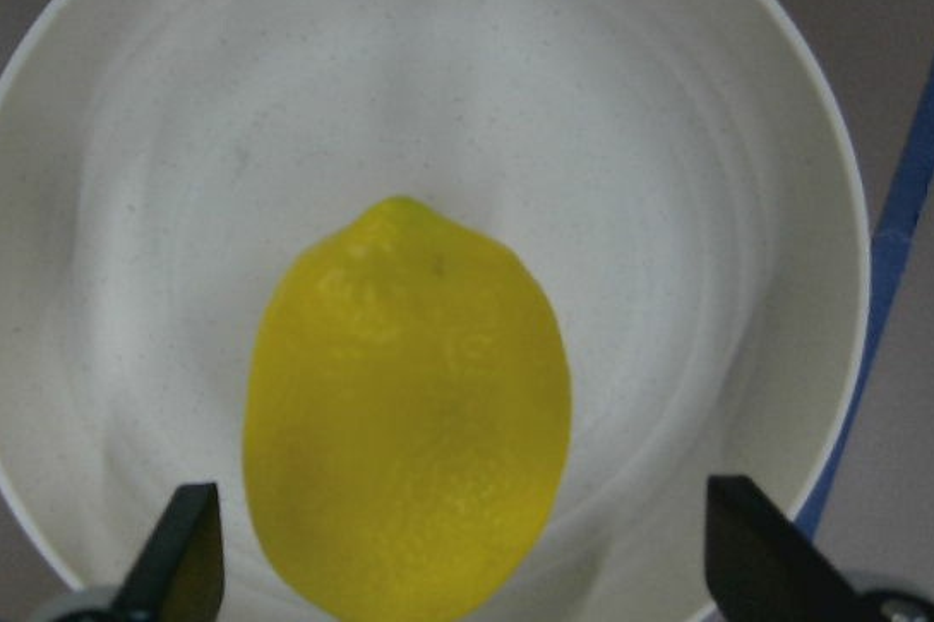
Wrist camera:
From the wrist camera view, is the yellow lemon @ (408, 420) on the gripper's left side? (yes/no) yes
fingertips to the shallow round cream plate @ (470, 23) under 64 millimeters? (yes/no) no
